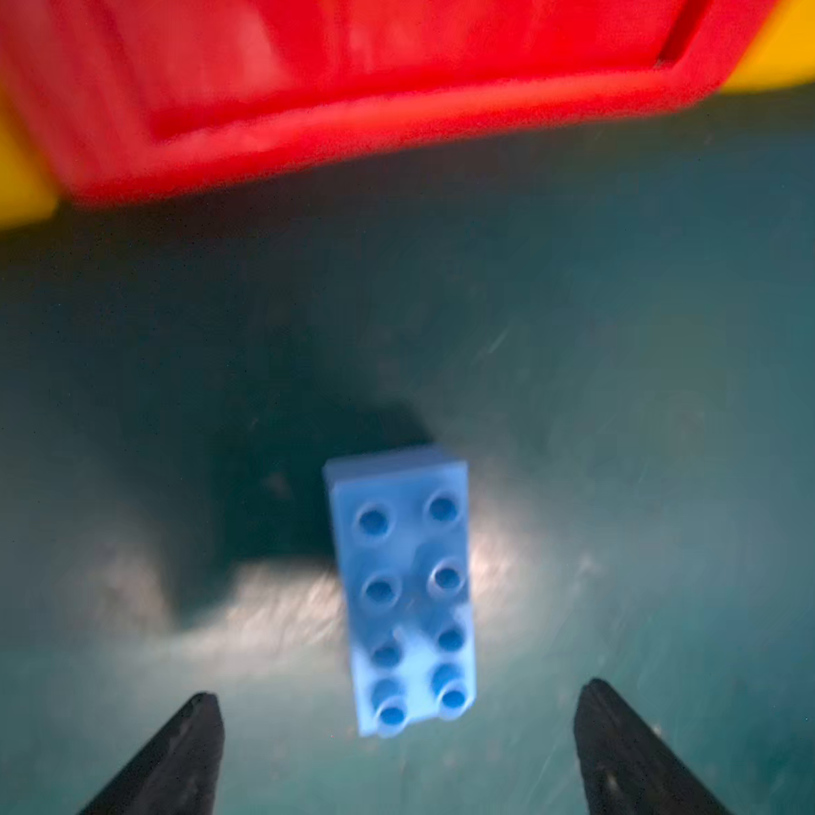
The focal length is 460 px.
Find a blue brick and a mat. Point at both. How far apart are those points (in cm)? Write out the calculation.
Blue brick: pixel (401, 592), depth ≈ 10.7 cm
Mat: pixel (665, 352), depth ≈ 13.4 cm
Gap across the image ≈ 9.7 cm
Depth gap = 13.4 − 10.7 = 2.7 cm
Distance = √(gap across the image² + depth gap²) = √(9.7² + 2.7²) = 10.1 cm
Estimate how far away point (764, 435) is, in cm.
15.0
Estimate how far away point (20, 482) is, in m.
0.102
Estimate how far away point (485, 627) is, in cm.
14.0
